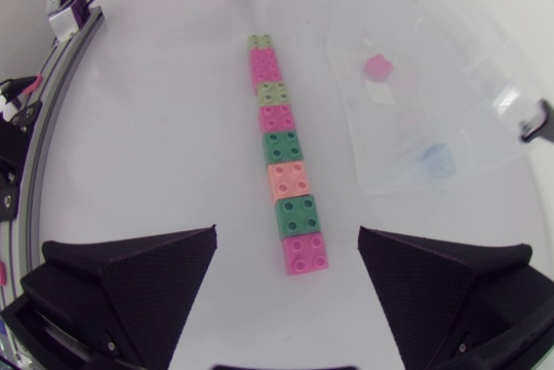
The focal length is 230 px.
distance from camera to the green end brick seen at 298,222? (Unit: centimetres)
The depth is 18.5 centimetres.

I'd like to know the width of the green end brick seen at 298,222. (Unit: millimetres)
I'd estimate 32 millimetres.

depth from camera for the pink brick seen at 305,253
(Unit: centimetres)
I'd estimate 17.6 centimetres.

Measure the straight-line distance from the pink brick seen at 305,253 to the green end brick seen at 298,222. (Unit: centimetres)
Looks like 2.6 centimetres.

